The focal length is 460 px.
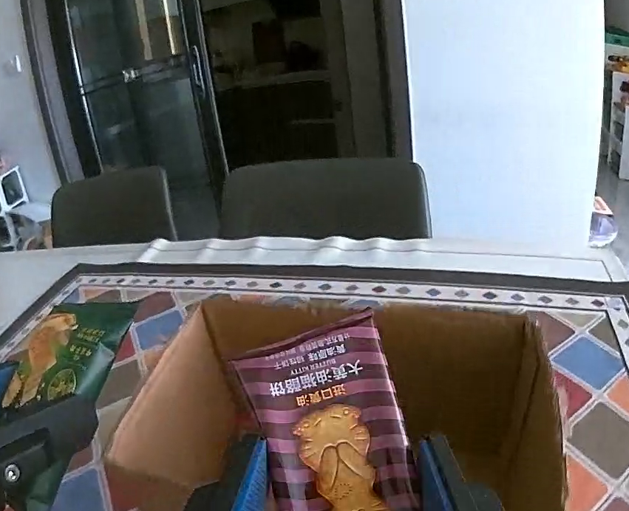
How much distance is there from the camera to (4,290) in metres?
0.810

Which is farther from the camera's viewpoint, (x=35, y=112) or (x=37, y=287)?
(x=35, y=112)

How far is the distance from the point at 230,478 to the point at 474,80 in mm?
1363

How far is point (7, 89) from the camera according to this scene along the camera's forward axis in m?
1.713

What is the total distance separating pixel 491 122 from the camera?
1.271 meters

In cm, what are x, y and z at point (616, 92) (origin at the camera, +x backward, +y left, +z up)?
(-286.8, -232.0, 139.2)

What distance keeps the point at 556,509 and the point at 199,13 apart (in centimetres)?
173.5

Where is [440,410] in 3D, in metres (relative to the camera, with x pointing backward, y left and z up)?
(-0.313, -0.092, -0.113)

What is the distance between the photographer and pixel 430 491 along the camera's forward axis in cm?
8.9

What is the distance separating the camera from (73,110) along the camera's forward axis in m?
1.790

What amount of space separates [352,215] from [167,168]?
4.322ft

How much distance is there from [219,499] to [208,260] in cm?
68.3

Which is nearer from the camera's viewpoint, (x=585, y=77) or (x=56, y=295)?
(x=56, y=295)

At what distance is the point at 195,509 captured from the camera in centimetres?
7.8

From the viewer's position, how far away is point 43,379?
139mm

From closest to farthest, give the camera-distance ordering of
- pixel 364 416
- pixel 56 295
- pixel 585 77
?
pixel 364 416, pixel 56 295, pixel 585 77

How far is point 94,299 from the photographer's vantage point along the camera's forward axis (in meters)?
0.690

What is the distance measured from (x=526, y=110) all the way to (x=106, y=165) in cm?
173.3

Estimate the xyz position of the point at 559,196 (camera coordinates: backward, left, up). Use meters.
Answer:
(-1.306, -0.776, 0.214)

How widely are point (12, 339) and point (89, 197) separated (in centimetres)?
46.2

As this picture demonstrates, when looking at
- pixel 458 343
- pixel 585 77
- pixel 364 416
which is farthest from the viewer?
pixel 585 77

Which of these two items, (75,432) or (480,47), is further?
(480,47)

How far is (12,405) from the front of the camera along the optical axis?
0.136m
